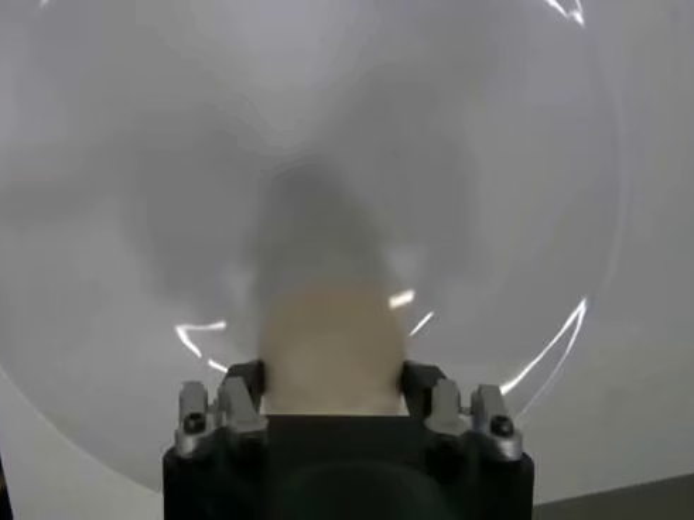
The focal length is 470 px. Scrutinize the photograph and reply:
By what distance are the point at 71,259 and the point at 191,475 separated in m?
0.142

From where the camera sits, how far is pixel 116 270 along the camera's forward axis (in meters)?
0.224

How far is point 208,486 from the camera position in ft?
0.411

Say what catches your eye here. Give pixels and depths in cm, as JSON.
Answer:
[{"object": "plate", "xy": [65, 212], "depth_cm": 21.7}]

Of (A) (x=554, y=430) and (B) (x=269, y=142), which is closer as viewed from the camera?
(B) (x=269, y=142)

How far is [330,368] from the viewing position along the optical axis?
8.48 inches

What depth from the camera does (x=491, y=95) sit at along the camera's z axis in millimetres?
245

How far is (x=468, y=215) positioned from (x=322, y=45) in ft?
0.371

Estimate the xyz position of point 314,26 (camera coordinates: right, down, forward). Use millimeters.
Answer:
(-16, -115, 230)

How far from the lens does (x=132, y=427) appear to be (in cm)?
22.8

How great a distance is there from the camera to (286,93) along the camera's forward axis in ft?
0.758

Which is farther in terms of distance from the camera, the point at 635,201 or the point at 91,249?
the point at 635,201

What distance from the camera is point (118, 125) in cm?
21.9

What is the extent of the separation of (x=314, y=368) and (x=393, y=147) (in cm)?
11.7

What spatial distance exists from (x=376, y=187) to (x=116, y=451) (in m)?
0.188

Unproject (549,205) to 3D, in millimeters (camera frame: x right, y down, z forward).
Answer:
(106, -29, 256)

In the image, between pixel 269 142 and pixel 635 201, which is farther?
pixel 635 201

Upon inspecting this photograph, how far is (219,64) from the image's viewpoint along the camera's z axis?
225 mm
